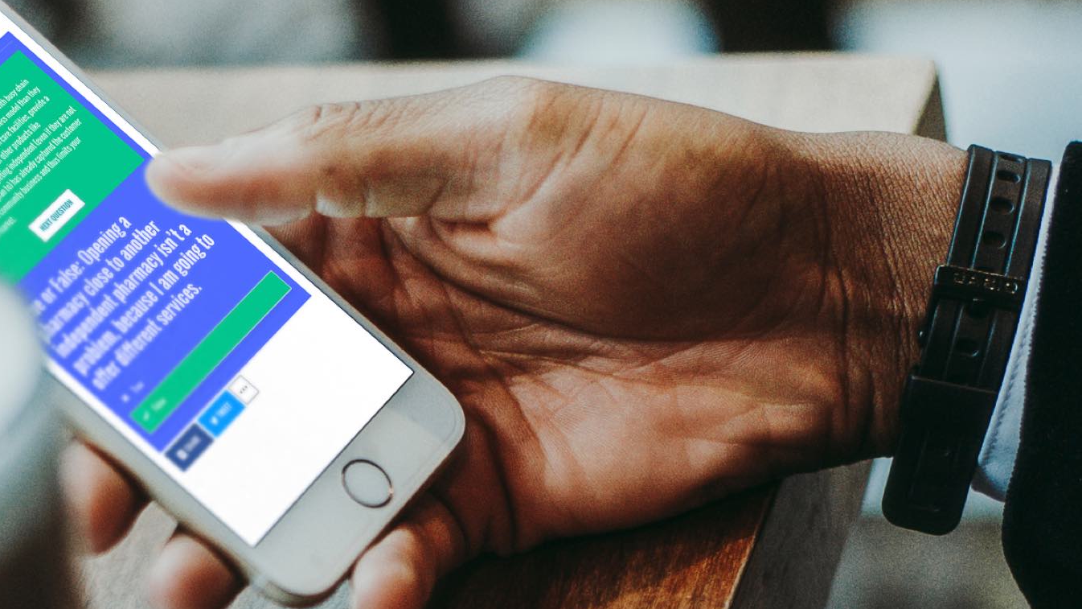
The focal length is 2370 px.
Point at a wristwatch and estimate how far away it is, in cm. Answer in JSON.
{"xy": [964, 341], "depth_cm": 42.8}
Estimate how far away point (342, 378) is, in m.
0.42
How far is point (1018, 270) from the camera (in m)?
0.43
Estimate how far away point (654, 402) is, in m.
0.43
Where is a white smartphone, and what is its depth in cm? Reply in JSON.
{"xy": [117, 283], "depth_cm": 41.6}
